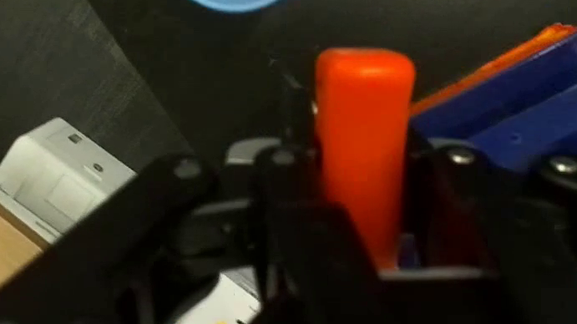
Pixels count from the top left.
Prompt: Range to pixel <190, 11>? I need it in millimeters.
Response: Estimated at 456 mm.

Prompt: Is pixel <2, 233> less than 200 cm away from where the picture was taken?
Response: yes

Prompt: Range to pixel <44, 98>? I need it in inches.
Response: It's roughly 62.9 in from the lens.

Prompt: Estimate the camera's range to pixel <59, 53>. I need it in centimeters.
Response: About 155.2 cm.

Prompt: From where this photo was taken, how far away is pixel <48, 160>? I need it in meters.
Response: Maybe 1.424 m.

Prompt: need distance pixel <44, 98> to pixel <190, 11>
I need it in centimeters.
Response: Estimated: 128.6 cm.

